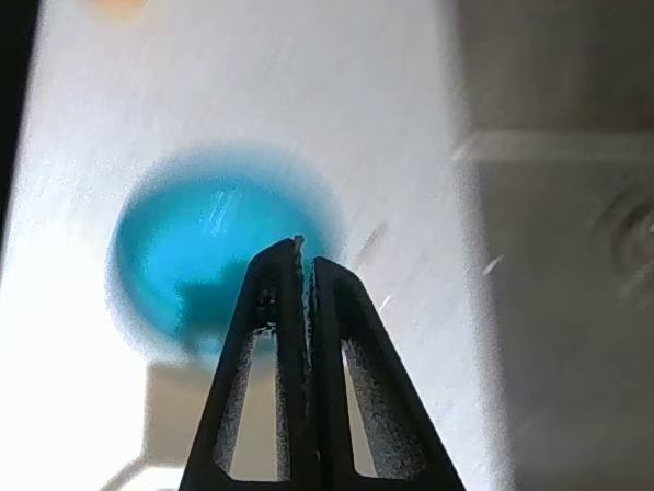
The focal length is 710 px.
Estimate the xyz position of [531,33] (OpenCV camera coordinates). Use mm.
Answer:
(140, -146, 532)

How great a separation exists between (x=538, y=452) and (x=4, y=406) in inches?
11.35

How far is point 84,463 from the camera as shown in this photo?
35.7cm

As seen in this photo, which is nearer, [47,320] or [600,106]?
[47,320]

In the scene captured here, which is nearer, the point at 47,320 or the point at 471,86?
the point at 47,320

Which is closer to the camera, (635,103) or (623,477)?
(623,477)

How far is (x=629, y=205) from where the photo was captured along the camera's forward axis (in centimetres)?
47.1

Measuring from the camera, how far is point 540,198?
466 mm

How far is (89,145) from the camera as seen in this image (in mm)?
445

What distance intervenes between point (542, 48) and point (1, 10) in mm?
377

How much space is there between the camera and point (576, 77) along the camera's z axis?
1.698 feet

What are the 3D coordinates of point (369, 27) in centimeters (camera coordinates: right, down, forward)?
(2.8, -15.0, 51.8)

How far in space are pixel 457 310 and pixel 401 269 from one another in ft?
0.130

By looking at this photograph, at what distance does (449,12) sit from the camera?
53.4 cm

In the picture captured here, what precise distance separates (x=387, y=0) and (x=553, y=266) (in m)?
0.226

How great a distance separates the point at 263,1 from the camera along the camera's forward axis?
0.520 m

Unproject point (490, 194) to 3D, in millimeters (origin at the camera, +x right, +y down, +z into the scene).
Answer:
(99, -30, 463)

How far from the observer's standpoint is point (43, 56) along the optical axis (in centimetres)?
47.2

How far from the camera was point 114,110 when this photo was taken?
460mm

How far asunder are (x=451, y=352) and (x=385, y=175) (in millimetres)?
120
